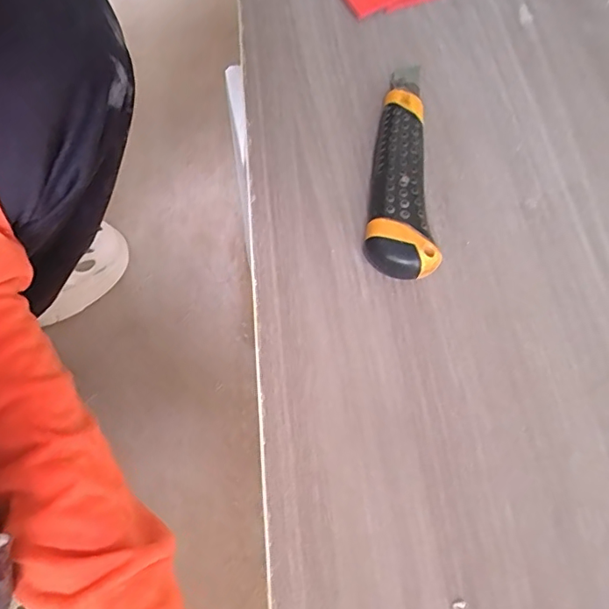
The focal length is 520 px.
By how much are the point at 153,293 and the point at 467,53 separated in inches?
16.68

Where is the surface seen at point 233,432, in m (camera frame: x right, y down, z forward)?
(-0.078, 0.140, 0.566)

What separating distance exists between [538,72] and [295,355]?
0.969ft

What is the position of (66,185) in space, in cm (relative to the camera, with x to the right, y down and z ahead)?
(-14.9, -7.4, 31.9)

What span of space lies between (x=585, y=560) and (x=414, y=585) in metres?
0.080

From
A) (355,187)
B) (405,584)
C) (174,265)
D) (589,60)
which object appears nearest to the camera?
(405,584)

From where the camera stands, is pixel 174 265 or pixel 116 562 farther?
pixel 174 265

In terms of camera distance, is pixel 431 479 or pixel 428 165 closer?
pixel 431 479

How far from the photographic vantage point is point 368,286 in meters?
0.297

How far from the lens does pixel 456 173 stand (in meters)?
0.334

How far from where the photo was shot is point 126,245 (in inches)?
24.76

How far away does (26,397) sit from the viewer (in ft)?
0.876

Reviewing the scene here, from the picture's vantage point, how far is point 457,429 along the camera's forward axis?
0.864 feet

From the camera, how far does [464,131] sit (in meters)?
0.348

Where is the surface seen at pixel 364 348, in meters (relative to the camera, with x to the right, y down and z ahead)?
(0.032, 0.024, 0.282)

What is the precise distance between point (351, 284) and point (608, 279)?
0.149 metres

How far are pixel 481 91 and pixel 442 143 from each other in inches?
2.36

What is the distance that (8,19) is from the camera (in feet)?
0.803

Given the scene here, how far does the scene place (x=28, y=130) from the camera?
275 millimetres

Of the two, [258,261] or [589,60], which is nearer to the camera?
[258,261]

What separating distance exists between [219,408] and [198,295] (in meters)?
0.140

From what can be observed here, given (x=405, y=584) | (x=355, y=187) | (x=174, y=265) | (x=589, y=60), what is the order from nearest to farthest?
(x=405, y=584) → (x=355, y=187) → (x=589, y=60) → (x=174, y=265)

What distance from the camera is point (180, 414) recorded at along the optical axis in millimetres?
565
